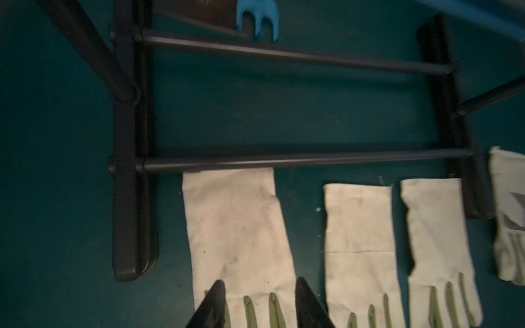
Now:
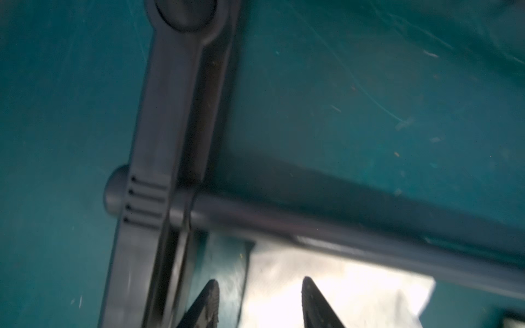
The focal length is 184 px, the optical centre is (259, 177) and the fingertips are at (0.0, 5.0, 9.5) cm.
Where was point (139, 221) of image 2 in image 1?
[123, 169]
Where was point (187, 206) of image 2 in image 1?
[142, 163]
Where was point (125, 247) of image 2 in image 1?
[119, 181]
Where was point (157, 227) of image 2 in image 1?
[132, 170]
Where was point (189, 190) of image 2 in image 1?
[141, 157]
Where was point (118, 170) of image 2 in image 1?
[109, 158]
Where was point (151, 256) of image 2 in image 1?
[131, 182]
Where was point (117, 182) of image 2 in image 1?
[111, 161]
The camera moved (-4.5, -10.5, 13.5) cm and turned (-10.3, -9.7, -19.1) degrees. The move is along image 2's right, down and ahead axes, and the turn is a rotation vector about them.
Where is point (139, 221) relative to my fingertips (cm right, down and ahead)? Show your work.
Same point in image 1: (123, 169)
Lens distortion: small
Without the rotation = (123, 169) rotated by (10.3, 9.7, 19.1) degrees = (176, 101)
Disparity in y = 101 - 221 = -120 px
Pixels from centre = 101 - 177 = -76 px
Depth = (focal length · move down - pixels from centre · move ahead) / disparity = (184 · (-10.5) - (-76) · 13.5) / (-120) = (-1932 - (-1026)) / (-120) = -906 / (-120) = 7.5 cm
Right of the camera = (x - centre x) · depth / focal length = (139 - 259) · 7.5 / 184 = -4.9 cm
Down from the camera = (y - centre y) · depth / focal length = (221 - 177) · 7.5 / 184 = 1.8 cm
From the fingertips = (right, down, depth) - fingertips = (-4.9, 1.8, 7.5) - (0.0, 5.0, 9.5) = (-4.9, -3.2, -2.0) cm
Would closing now pinch that exact spot? no
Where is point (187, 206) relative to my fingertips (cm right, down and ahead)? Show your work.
Same point in image 1: (142, 163)
Lens distortion: small
Without the rotation = (142, 163) rotated by (10.3, 9.7, 19.1) degrees = (193, 100)
Disparity in y = 100 - 206 = -106 px
Pixels from centre = 100 - 177 = -77 px
Depth = (focal length · move down - pixels from centre · move ahead) / disparity = (184 · (-10.5) - (-77) · 13.5) / (-106) = (-1932 - (-1039.5)) / (-106) = -892.5 / (-106) = 8.4 cm
Right of the camera = (x - centre x) · depth / focal length = (187 - 259) · 8.4 / 184 = -3.3 cm
Down from the camera = (y - centre y) · depth / focal length = (206 - 177) · 8.4 / 184 = 1.3 cm
From the fingertips = (right, down, depth) - fingertips = (-3.3, 1.3, 8.4) - (0.0, 5.0, 9.5) = (-3.3, -3.7, -1.1) cm
Would closing now pinch that exact spot? no
